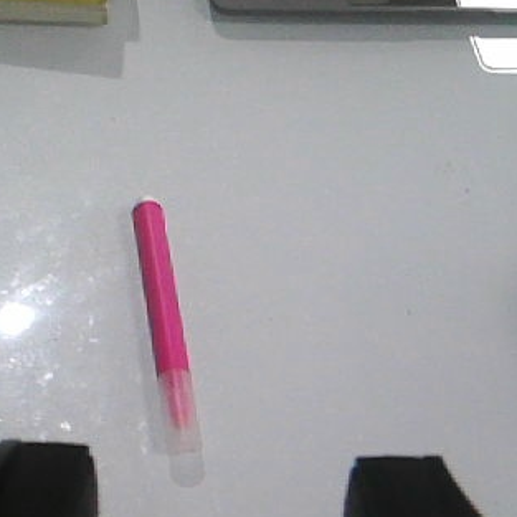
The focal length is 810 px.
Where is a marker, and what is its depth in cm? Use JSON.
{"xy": [151, 223], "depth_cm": 39.5}
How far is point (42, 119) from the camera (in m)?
0.435
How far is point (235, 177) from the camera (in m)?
0.435
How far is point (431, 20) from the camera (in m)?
0.515
